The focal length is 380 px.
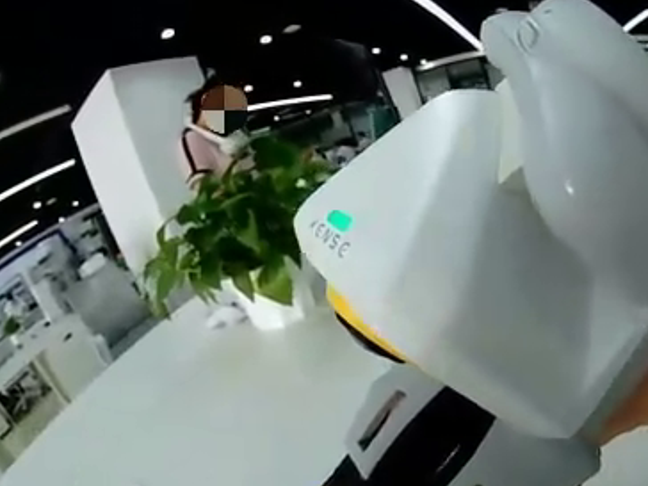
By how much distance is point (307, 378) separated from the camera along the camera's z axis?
0.498 meters

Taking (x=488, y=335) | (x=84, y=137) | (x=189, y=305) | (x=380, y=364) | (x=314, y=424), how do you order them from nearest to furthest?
(x=488, y=335)
(x=314, y=424)
(x=380, y=364)
(x=189, y=305)
(x=84, y=137)

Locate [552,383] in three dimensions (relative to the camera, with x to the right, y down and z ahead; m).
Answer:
(0.038, 0.022, 0.050)

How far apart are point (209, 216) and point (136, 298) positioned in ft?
7.106

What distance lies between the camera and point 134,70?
101.81 inches

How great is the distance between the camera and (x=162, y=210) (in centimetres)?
274.0

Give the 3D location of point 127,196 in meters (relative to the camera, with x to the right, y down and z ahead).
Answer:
(-1.634, -0.462, 2.836)

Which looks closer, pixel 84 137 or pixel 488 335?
pixel 488 335

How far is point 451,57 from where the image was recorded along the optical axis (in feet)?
16.895

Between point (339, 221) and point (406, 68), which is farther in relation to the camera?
point (406, 68)

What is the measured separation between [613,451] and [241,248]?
564mm

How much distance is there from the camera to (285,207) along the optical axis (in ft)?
1.927

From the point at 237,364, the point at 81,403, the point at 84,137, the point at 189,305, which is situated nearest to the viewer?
the point at 237,364

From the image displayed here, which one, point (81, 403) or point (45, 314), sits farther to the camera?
point (45, 314)

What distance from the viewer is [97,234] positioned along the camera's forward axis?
471.8 cm

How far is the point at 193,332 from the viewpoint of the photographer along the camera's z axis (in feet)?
2.800

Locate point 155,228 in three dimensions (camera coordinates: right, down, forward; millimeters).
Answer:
(-1351, -168, 2827)

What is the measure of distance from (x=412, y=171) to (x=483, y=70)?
20.120 ft

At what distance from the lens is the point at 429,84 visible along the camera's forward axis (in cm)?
540.0

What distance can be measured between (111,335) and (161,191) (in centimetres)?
117.2

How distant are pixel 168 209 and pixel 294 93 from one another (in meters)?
3.020

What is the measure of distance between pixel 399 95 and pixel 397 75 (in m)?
0.331

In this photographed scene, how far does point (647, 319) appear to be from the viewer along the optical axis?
47 millimetres
